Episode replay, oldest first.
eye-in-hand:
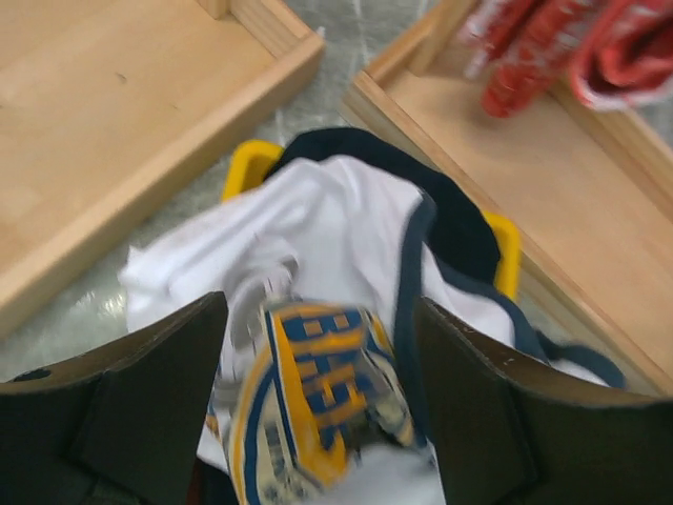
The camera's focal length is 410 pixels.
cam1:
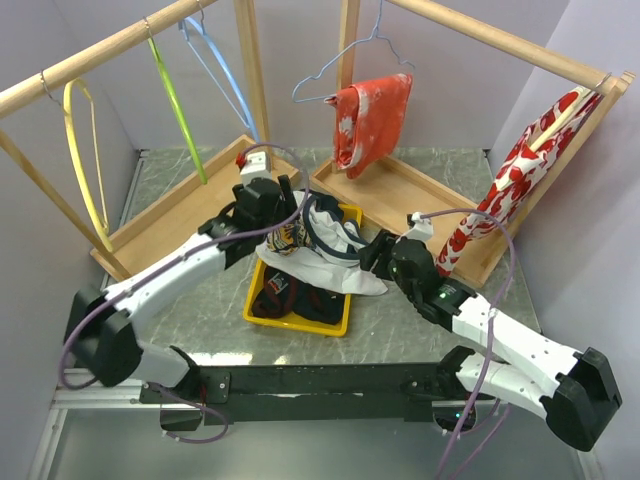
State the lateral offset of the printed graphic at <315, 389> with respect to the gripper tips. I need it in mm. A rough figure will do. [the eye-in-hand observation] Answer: 2 left
